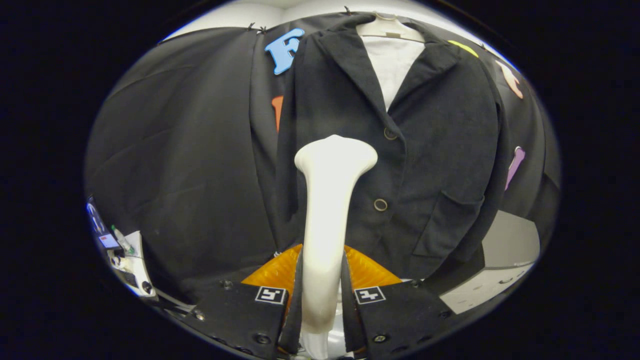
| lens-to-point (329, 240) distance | 10.7 centimeters |
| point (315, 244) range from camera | 10.7 centimeters |
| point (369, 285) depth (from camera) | 7.1 centimeters |
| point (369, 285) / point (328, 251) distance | 4.1 centimeters |
